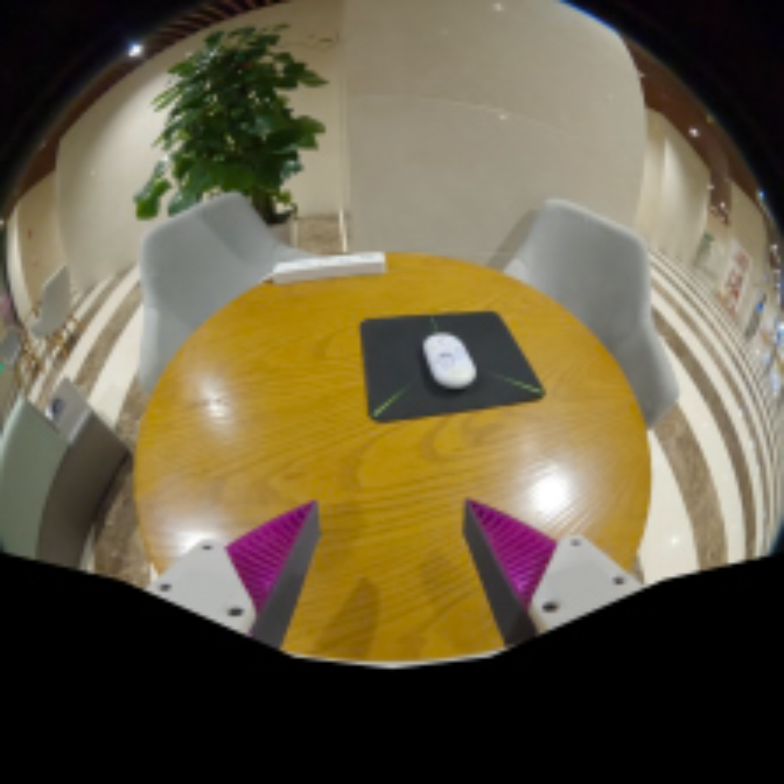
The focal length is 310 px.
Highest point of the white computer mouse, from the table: 0.029 metres
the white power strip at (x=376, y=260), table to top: 0.028 metres
